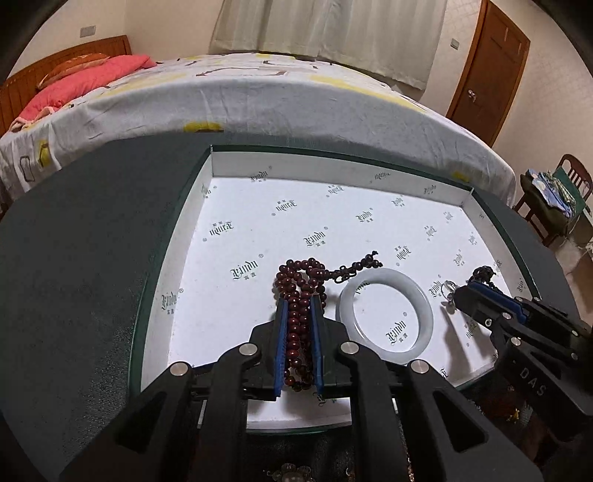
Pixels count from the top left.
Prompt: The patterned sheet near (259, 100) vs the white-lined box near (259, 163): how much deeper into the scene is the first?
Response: approximately 127 millimetres

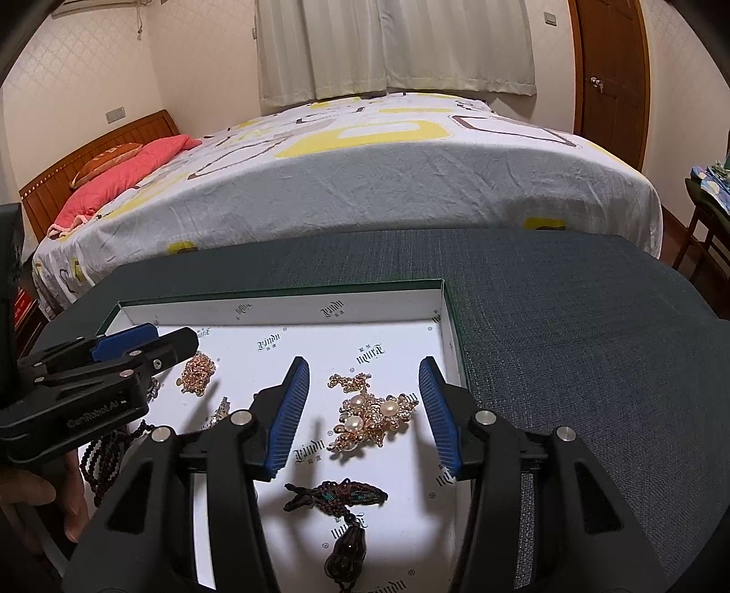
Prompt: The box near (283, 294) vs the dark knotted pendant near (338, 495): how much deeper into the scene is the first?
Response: approximately 85 millimetres

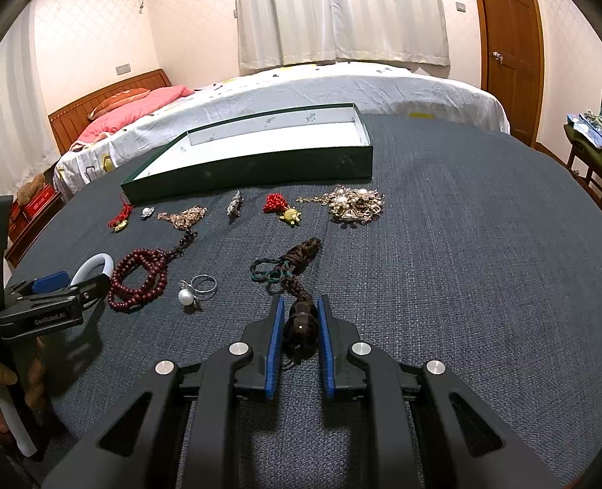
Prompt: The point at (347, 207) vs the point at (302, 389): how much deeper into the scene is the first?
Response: approximately 81 millimetres

